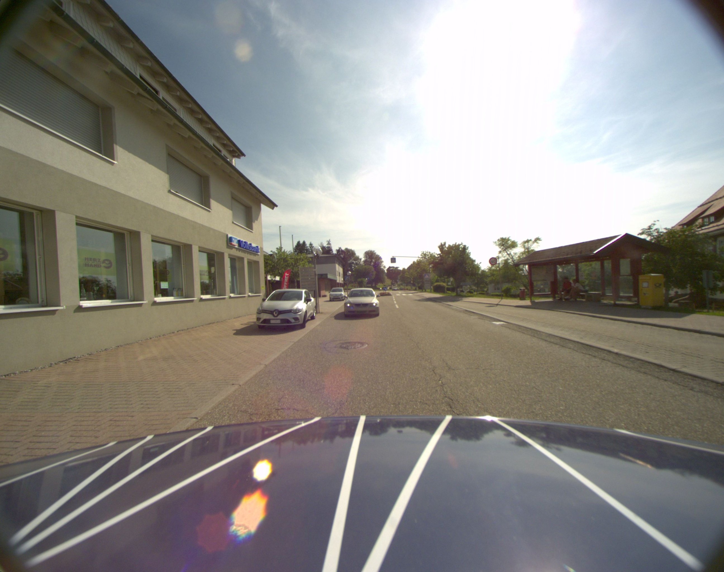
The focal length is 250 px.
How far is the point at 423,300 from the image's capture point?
23.1 meters

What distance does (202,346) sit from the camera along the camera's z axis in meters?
7.23

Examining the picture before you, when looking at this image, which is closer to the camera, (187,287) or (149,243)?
(149,243)

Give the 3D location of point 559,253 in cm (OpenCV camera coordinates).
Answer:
(1081, -195, 1398)

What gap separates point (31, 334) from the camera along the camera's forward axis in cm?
468

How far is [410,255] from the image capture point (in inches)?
1606

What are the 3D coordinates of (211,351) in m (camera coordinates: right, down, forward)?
(-3.95, 1.62, 6.58)

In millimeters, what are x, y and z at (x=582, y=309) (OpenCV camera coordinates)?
(9715, 890, 11272)

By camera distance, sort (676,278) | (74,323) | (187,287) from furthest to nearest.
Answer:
(676,278) > (187,287) > (74,323)

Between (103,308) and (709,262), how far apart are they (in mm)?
37925

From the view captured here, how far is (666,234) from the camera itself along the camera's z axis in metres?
23.3

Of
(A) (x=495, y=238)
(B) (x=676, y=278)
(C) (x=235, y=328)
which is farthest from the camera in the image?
(A) (x=495, y=238)

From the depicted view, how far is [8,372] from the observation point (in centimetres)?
436

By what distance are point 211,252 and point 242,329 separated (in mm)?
3463

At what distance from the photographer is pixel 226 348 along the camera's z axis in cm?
690

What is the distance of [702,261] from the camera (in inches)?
822

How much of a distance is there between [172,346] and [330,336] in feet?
14.4

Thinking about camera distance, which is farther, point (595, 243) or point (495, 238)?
point (495, 238)

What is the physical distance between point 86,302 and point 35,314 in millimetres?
1148

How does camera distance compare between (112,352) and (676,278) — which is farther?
(676,278)

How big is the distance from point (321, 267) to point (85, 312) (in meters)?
56.0

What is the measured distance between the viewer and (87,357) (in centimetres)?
561

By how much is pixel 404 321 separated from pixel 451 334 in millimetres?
2999
